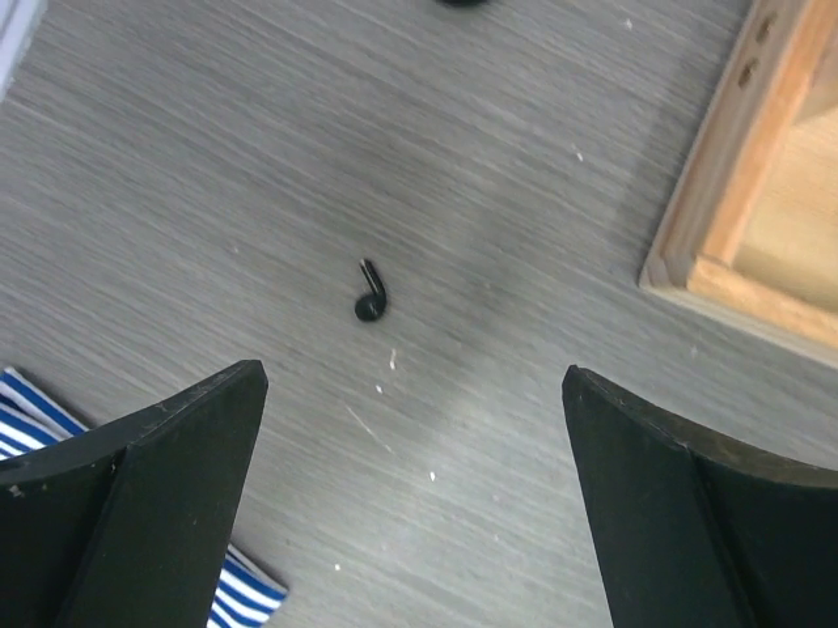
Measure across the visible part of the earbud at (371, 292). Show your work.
Physical size ≈ 3.1 cm
Endpoints: (371, 261), (371, 321)
Size in pixels = 321 − 261 = 60 px
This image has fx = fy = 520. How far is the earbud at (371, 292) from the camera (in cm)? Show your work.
Distance = focal length × physical size ÷ size in pixels = 520 × 3.1 ÷ 60 = 26.9 cm
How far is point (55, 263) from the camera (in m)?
0.27
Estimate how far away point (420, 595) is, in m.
0.28
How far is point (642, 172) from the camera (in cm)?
26.6
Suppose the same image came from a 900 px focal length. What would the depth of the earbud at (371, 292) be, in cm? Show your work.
Distance = focal length × physical size ÷ size in pixels = 900 × 3.1 ÷ 60 = 46.5 cm
